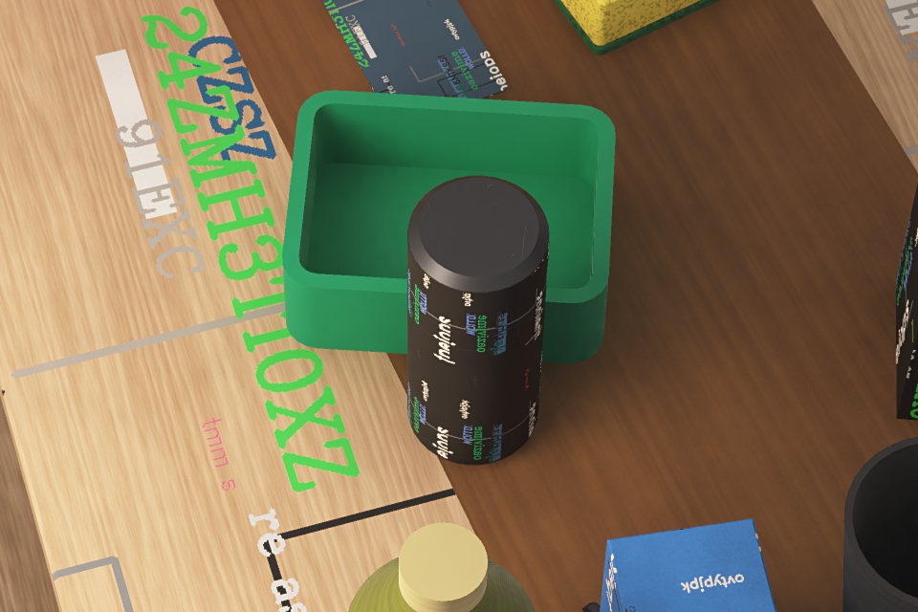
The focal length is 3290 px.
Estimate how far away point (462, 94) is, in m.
1.43
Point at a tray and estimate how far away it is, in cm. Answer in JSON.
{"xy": [404, 158], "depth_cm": 139.8}
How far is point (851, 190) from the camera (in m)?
1.40
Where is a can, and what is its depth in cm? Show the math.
Pixel: (475, 317)
Edges: (407, 320), (543, 320)
Size in pixels = 543 - 407 = 136 px
Physical size ≈ 5.2 cm
Distance = focal length × physical size / size in pixels = 3290 × 5.2 / 136 = 125.8 cm
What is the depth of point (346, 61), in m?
1.44
